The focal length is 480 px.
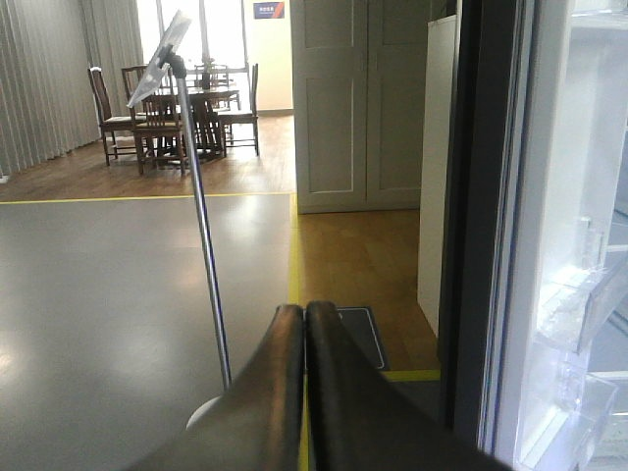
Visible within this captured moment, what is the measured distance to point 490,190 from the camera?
1.813 ft

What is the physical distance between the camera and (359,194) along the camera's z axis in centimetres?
345.5

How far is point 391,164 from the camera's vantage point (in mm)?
3379

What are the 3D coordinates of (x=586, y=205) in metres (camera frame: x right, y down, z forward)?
(0.435, -0.013, 0.752)

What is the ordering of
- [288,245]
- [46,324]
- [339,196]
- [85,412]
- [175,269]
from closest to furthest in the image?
[85,412] < [46,324] < [175,269] < [288,245] < [339,196]

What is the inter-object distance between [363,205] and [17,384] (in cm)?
236.2

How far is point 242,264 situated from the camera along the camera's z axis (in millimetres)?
2633

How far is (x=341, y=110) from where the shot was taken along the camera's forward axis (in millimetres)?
3277

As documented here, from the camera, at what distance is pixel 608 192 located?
0.742 metres

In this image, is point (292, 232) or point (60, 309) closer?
point (60, 309)

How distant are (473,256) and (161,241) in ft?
8.606

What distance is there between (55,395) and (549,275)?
1.604 meters

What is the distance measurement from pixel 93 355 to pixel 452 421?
5.170 feet

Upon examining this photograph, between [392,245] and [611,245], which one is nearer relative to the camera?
[611,245]

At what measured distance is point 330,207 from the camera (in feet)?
11.456

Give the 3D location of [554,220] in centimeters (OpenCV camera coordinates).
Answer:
(34.1, 0.9, 66.2)

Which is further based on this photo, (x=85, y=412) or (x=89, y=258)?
(x=89, y=258)

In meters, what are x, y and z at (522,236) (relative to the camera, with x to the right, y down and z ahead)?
(0.249, 0.026, 0.553)

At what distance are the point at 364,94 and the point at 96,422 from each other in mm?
2478

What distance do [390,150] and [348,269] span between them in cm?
116.2

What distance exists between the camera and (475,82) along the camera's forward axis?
0.547 metres

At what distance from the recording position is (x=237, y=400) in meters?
0.076

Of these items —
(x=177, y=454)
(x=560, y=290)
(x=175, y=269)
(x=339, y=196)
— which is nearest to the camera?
(x=177, y=454)
